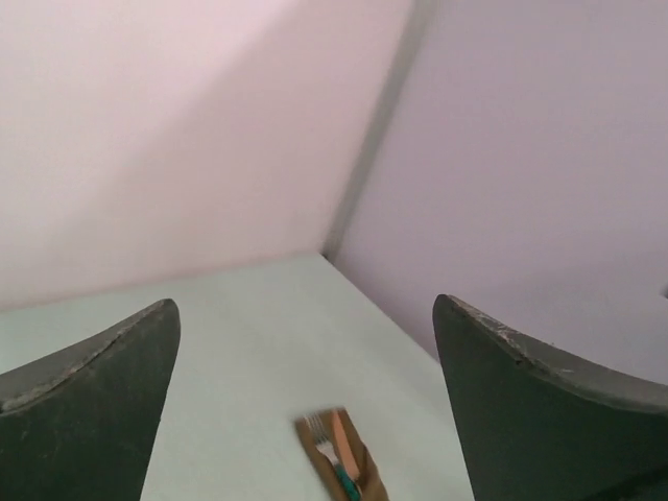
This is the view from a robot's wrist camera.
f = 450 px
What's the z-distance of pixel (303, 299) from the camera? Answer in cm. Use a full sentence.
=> Pixel (303, 299) is at a depth of 99.9 cm.
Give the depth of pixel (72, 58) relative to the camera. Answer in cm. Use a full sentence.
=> The camera is separated from pixel (72, 58) by 56.8 cm.
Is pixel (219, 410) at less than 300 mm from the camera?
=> no
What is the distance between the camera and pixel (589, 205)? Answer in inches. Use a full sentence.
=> In camera coordinates, pixel (589, 205) has a depth of 30.4 in.
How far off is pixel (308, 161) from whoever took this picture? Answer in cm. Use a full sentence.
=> The estimated depth of pixel (308, 161) from the camera is 96.8 cm.
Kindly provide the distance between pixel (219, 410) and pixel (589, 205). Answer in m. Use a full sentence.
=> In the real scene, pixel (219, 410) and pixel (589, 205) are separated by 0.694 m, point to point.
